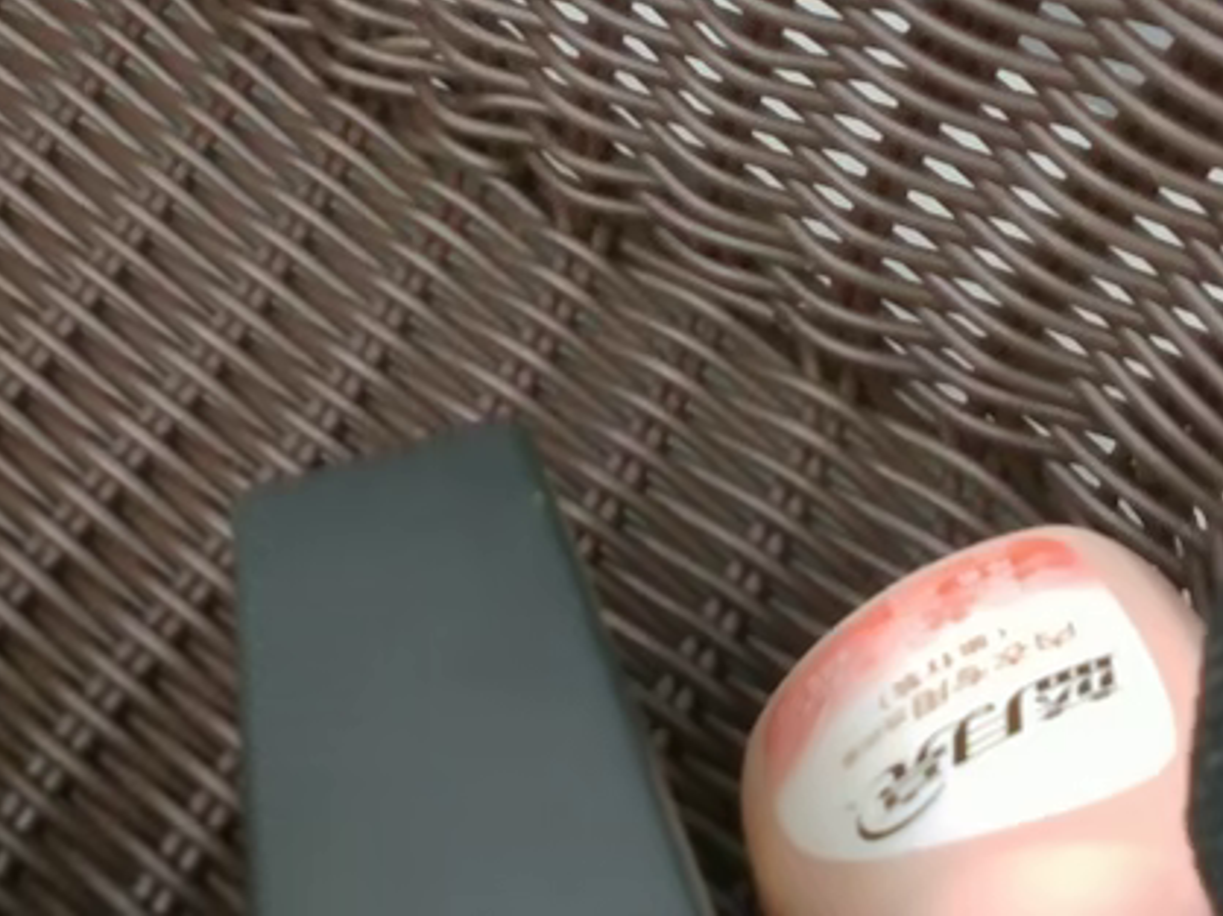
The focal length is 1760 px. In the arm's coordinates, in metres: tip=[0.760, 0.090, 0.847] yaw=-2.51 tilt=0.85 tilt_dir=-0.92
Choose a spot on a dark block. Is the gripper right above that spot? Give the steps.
Dark block: pixel (446, 741)
Where the gripper would land: (518, 734)
Offset right in the image ≈ -0.005 m
Offset up in the image ≈ 0.000 m
Image right, in the arm's axes = (cos(yaw), sin(yaw)) = (cos(-2.51), sin(-2.51)) = (-0.807, -0.590)
Image up, in the arm's axes = (-sin(yaw), cos(yaw)) = (0.590, -0.807)
Move = offset right × image right + offset up × image up = -0.005 × (-0.807, -0.590) + 0.000 × (0.590, -0.807) = (0.004, 0.003) m
Target = tip + move = (0.760, 0.090) + (0.004, 0.003) = (0.764, 0.093) m
Distance to move = √(0.004² + 0.003²) = 0.005 m
Lined up (within 0.02 m)? 0.005 < 0.02, so yes
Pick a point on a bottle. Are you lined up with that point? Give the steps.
Bottle: pixel (972, 753)
Where the gripper would land: (518, 734)
Offset right in the image ≈ 0.043 m
Offset up in the image ≈ 0.003 m
Image right, in the arm's axes = (cos(yaw), sin(yaw)) = (cos(-2.51), sin(-2.51)) = (-0.807, -0.590)
Image up, in the arm's axes = (-sin(yaw), cos(yaw)) = (0.590, -0.807)
Move = offset right × image right + offset up × image up = 0.043 × (-0.807, -0.590) + 0.003 × (0.590, -0.807) = (-0.033, -0.028) m
Target = tip + move = (0.760, 0.090) + (-0.033, -0.028) = (0.727, 0.062) m
Distance to move = √((-0.033)² + (-0.028)²) = 0.043 m
Lined up (within 0.02 m)? 0.043 ≥ 0.02, so no
